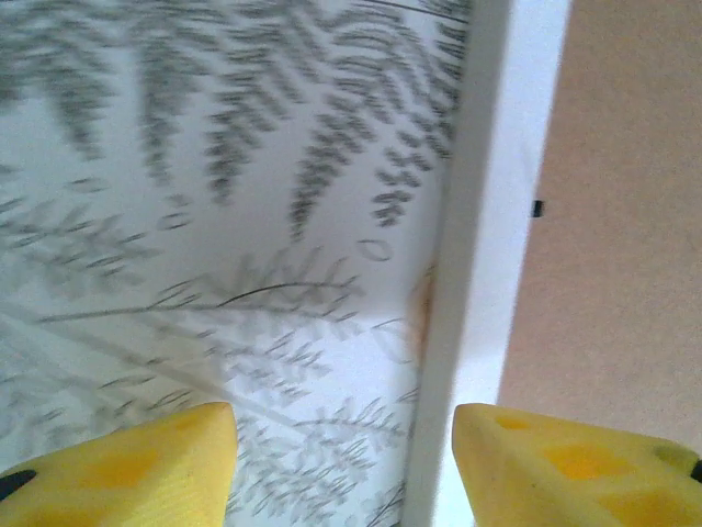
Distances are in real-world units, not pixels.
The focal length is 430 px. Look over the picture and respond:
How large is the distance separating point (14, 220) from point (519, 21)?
11.5 cm

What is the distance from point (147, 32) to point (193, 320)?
58mm

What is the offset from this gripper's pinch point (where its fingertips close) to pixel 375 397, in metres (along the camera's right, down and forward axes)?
(0.004, 0.003, 0.025)

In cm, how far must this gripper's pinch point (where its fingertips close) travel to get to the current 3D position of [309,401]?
2.2

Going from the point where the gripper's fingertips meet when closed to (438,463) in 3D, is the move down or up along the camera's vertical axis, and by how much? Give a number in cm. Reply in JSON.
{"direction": "down", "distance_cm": 2.6}

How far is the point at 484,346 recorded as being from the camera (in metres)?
0.122

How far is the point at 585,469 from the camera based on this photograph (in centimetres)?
6.6

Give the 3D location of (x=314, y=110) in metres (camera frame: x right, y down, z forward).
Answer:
(-0.009, -0.034, 0.094)

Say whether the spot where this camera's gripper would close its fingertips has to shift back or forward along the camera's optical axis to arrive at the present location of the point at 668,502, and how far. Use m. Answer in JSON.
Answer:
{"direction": "back", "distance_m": 0.036}

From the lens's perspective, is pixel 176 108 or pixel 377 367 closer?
pixel 176 108

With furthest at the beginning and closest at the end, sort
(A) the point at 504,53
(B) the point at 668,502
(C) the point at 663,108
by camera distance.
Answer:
1. (C) the point at 663,108
2. (A) the point at 504,53
3. (B) the point at 668,502

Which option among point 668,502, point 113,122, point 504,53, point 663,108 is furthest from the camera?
point 663,108

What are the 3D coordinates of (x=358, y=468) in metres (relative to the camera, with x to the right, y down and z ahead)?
(0.001, 0.059, 0.123)

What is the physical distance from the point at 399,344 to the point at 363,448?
0.033 meters

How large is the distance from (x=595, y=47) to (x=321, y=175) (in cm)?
8.5

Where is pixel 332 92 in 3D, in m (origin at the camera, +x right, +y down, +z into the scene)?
(-0.005, -0.038, 0.094)

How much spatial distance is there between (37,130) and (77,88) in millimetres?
10

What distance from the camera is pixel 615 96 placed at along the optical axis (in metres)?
0.123

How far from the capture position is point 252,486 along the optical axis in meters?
0.112

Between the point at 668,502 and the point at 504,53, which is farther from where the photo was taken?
the point at 504,53

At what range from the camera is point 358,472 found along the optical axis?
123 mm

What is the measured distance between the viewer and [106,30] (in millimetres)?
77

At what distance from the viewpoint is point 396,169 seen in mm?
104

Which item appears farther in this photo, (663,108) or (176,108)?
(663,108)

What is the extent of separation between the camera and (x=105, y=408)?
3.67 inches

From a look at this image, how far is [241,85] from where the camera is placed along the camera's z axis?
0.087m
